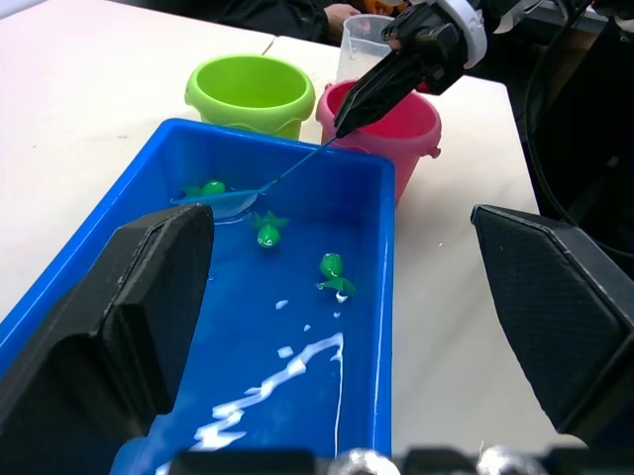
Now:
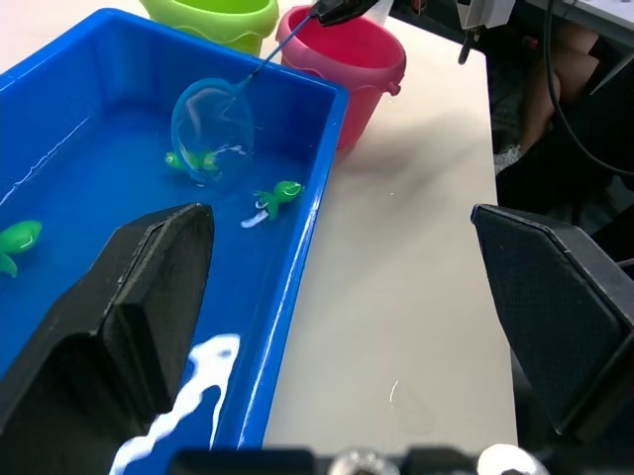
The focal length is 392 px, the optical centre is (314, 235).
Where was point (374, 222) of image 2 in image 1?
[432, 270]
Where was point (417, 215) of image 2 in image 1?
[471, 255]
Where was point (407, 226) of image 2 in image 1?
[464, 268]
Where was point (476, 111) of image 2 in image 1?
[505, 140]
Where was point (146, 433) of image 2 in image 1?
on the gripper
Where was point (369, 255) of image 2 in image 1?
[434, 305]
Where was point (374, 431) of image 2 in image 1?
out of view
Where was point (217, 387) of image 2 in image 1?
hidden
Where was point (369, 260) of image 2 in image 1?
[436, 310]
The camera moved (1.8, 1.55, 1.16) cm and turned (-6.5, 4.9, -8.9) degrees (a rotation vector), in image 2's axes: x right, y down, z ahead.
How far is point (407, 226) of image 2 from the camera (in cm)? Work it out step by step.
Same point in image 1: (464, 268)
Lens distortion: small
Without the rotation = (464, 268) rotated by (6.5, -4.9, 8.9) degrees = (423, 243)
Parallax in y = 243 - 226 = 17 px
Pixels from centre = 243 - 235 = 8 px
Depth = (focal length * move down - pixels from centre * move ahead) / parallax = (392 * 1.55 - 8 * 1.16) / 17 = (607.6 - 9.28) / 17 = 598.32 / 17 = 35.2 cm
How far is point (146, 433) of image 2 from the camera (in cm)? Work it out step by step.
Same point in image 1: it moves with the camera, so can't triangulate
Depth by eye ≈ 6.9 cm
